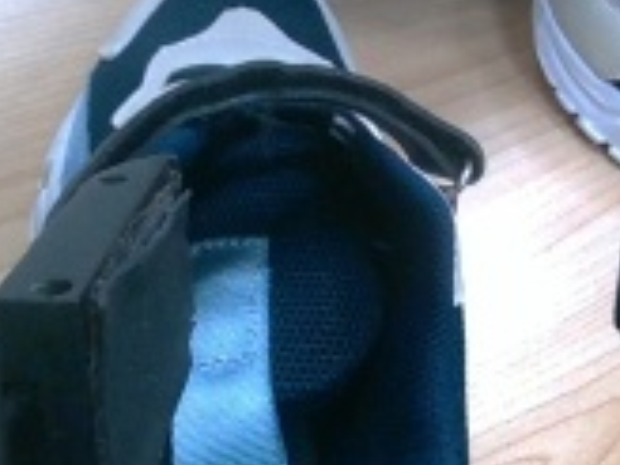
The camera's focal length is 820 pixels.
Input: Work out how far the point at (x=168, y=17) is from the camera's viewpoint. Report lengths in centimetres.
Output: ~22.1 centimetres
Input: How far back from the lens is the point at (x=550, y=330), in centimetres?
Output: ~24.9 centimetres
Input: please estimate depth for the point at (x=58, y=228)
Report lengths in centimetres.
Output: ~8.7 centimetres
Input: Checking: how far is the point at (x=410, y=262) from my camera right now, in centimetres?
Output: ~14.7 centimetres
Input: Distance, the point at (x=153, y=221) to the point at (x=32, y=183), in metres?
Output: ~0.156 metres
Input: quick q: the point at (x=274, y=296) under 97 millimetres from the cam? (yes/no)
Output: No
